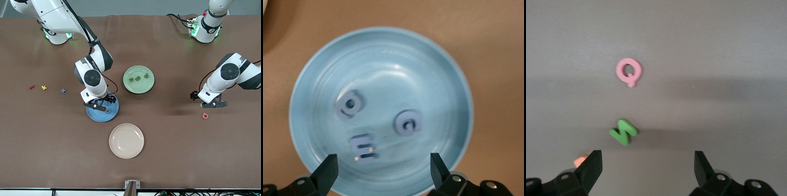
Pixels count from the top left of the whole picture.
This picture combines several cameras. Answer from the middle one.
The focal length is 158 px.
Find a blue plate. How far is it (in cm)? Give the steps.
Pixel: (454, 81)
Endpoints: (289, 111), (472, 111)
Size in pixels = 472 - 289 = 183 px
True size ≈ 19.5 cm
Depth = focal length * true size / size in pixels = 158 * 19.5 / 183 = 16.8 cm
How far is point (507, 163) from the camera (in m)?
0.22
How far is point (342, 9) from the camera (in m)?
0.17
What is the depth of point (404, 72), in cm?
18.2
